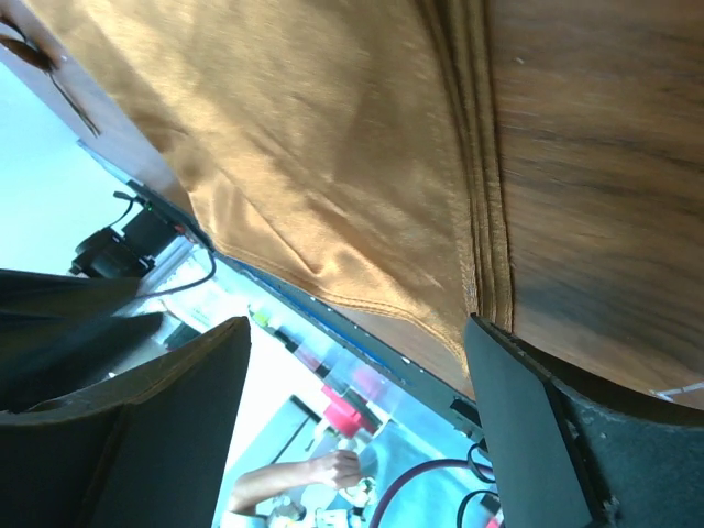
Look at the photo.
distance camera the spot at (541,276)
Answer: 0.126 m
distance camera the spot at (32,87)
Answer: 0.625 m
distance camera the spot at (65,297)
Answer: 0.224 m
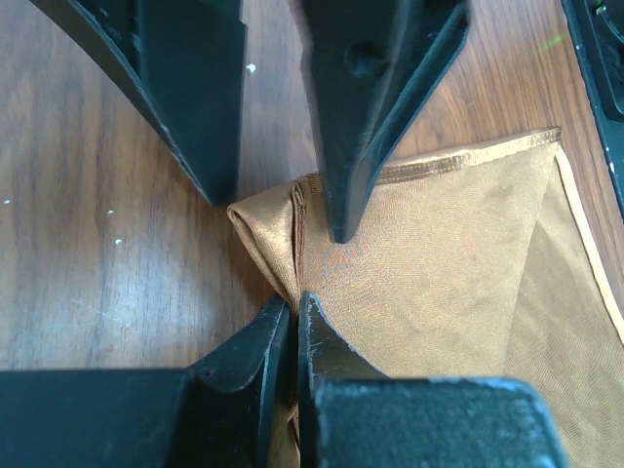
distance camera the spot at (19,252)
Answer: 0.128 m
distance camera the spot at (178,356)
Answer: 0.139 m
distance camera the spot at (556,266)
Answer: 0.237 m
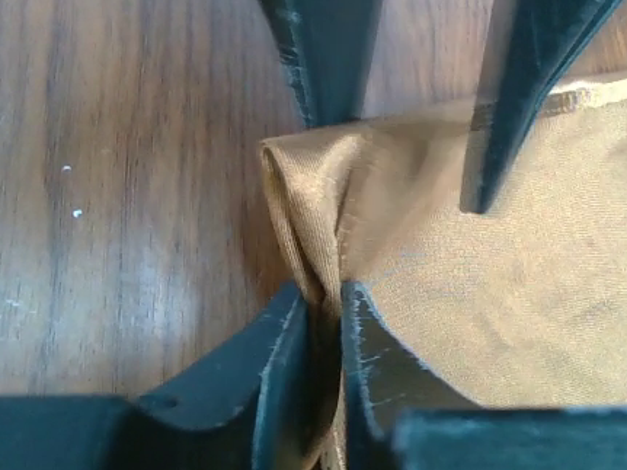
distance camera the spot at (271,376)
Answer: 0.087 m
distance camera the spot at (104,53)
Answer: 0.155 m
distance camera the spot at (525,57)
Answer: 0.084 m
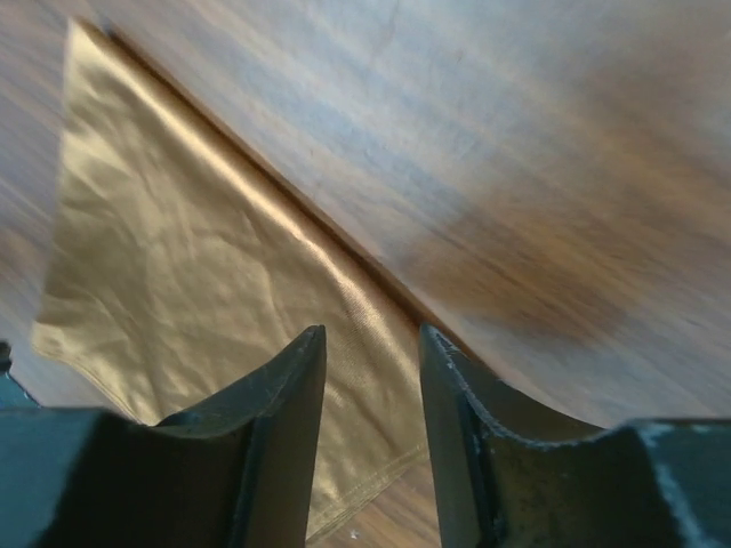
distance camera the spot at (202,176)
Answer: 0.208 m
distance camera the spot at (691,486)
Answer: 0.030 m
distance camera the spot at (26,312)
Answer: 0.368 m
